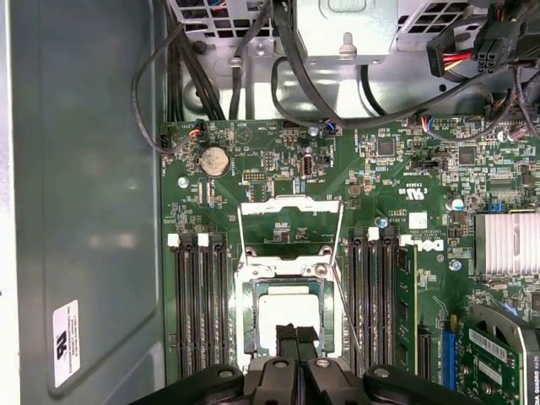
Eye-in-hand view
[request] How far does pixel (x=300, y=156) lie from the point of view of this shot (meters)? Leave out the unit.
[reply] 0.241
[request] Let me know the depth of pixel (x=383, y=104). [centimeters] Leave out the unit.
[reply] 25.2
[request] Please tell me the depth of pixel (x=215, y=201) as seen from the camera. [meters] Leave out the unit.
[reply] 0.242
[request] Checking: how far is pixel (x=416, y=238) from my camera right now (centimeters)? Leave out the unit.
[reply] 24.0
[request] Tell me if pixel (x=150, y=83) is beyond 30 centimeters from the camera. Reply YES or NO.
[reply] NO
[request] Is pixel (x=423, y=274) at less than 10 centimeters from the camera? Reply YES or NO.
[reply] NO
